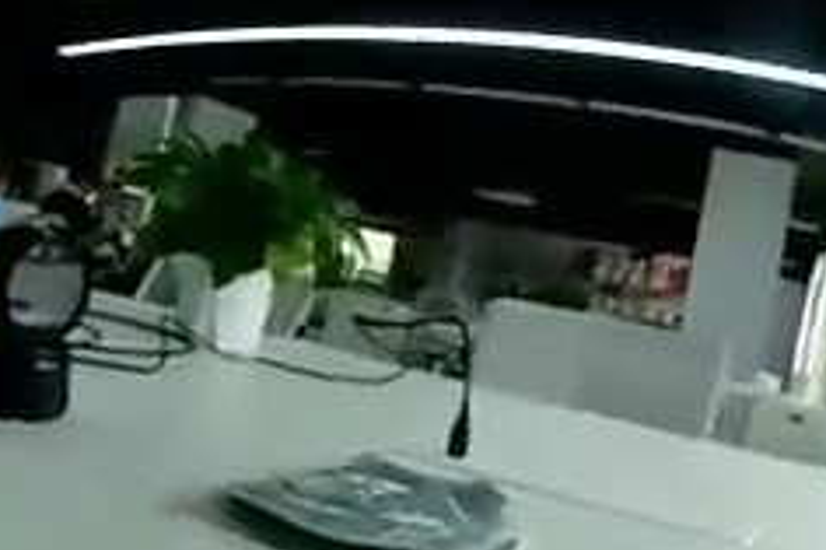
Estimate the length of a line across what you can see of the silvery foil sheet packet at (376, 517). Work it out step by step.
Physical size ≈ 15.5 cm
Edges: (233, 485), (513, 549)
Apparent size = √((513 - 233)² + (549 - 485)²) = 287 px
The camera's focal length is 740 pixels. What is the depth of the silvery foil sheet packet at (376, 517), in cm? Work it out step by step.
Distance from the camera = focal length × physical size / apparent size = 740 × 15.5 / 287 = 40.0 cm
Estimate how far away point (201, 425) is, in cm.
54.8
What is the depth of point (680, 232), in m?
5.051
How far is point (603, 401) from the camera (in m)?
1.251
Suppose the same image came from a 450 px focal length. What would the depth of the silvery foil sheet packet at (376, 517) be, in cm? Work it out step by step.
Distance from the camera = focal length × physical size / apparent size = 450 × 15.5 / 287 = 24.3 cm
